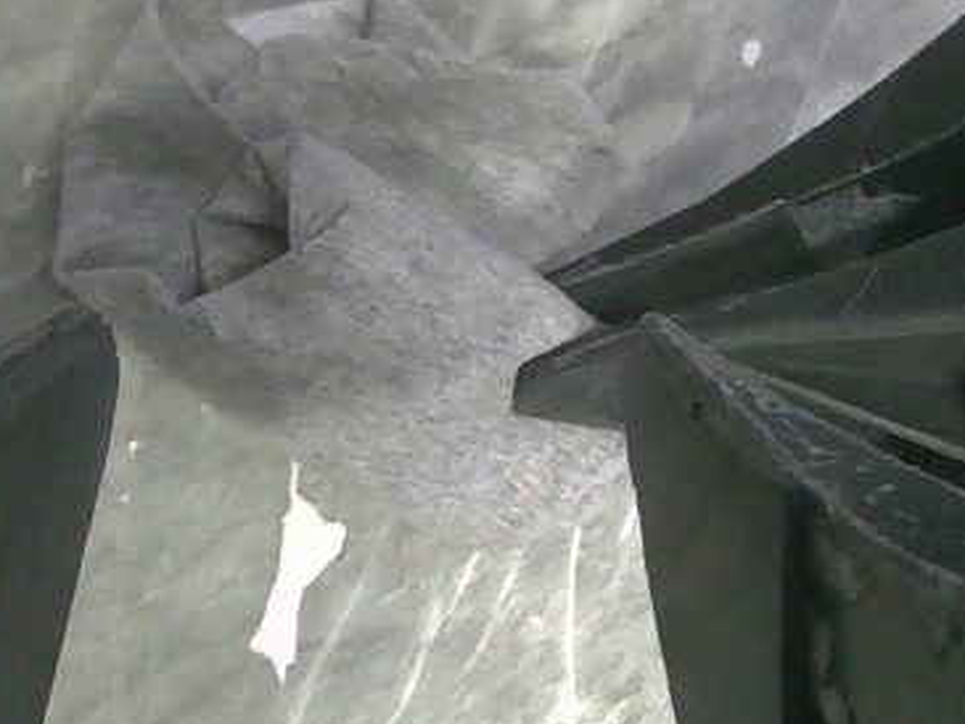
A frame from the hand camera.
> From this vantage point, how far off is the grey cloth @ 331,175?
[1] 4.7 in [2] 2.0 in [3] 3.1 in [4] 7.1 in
4
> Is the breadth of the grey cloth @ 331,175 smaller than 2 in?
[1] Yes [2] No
2
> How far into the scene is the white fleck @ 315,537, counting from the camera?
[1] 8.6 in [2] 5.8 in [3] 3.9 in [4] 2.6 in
1
